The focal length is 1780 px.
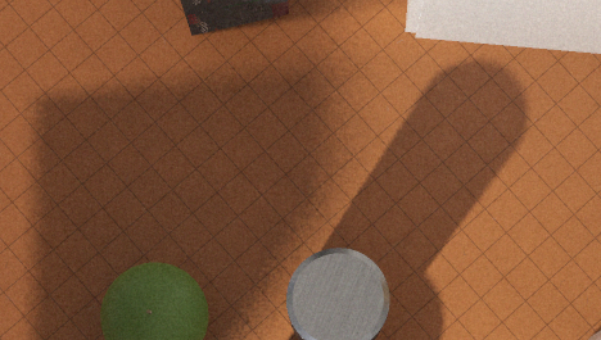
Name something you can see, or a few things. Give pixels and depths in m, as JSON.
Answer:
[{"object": "can", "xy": [337, 303], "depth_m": 1.128}]

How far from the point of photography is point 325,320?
1.13 metres

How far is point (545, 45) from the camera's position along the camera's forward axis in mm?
1265

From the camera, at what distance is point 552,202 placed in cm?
125.9

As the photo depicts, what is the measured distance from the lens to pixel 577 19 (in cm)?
118.2

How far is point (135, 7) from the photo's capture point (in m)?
1.28
